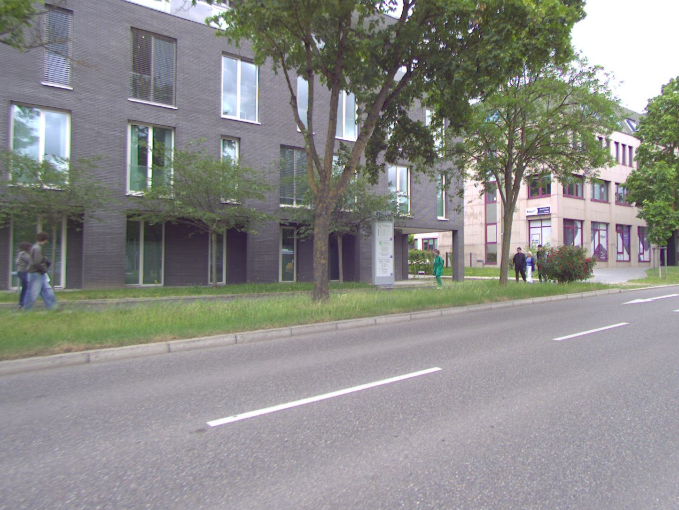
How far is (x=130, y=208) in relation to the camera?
15463mm

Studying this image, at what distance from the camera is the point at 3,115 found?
15647 mm

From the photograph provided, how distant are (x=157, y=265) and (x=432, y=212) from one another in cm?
1445

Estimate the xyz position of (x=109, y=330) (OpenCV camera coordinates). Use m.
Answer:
(-3.40, 1.07, 7.09)

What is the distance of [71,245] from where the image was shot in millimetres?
17883

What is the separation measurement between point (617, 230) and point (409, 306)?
33703 millimetres

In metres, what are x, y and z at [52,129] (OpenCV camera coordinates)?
(-12.32, -5.20, 20.43)

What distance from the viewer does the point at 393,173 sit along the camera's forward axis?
87.5ft

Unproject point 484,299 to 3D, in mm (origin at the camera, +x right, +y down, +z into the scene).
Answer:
(3728, 1096, 11846)

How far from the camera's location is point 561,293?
13.9 m

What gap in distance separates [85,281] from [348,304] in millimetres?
11224

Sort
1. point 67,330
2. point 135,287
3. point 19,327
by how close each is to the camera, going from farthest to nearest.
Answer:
1. point 135,287
2. point 19,327
3. point 67,330

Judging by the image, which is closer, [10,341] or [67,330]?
[10,341]

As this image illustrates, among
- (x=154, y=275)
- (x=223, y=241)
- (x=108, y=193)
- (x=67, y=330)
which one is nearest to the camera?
(x=67, y=330)

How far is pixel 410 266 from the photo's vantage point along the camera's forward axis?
37.6 m

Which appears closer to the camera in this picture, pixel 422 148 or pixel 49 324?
pixel 49 324

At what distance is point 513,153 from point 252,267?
1138cm

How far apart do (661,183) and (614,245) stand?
554 inches

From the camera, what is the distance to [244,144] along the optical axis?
65.8 feet

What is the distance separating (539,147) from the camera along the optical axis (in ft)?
51.7

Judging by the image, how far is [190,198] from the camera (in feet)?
53.7

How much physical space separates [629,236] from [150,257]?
37.4 m
